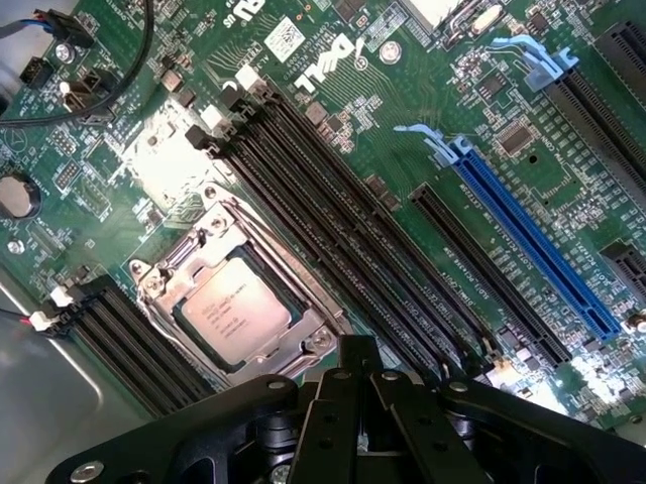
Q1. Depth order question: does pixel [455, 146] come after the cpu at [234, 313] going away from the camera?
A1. No

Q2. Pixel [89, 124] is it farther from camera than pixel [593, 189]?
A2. Yes

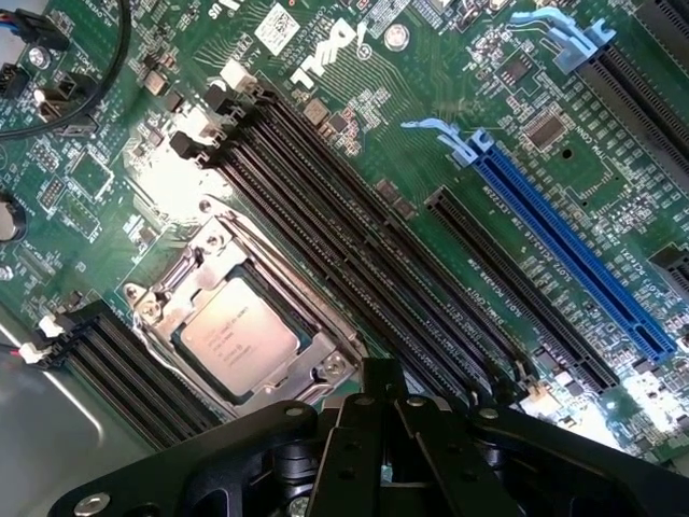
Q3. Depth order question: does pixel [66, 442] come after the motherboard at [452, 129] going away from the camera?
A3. Yes

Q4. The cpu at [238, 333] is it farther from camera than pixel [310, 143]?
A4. Yes

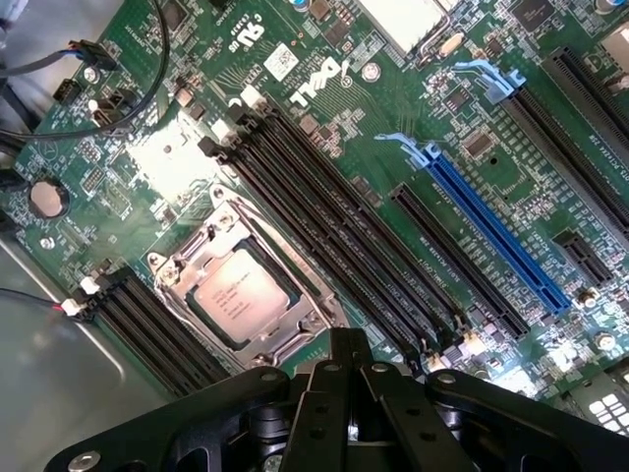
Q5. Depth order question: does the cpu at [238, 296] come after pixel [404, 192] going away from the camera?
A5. Yes

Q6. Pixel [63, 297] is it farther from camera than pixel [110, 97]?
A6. Yes

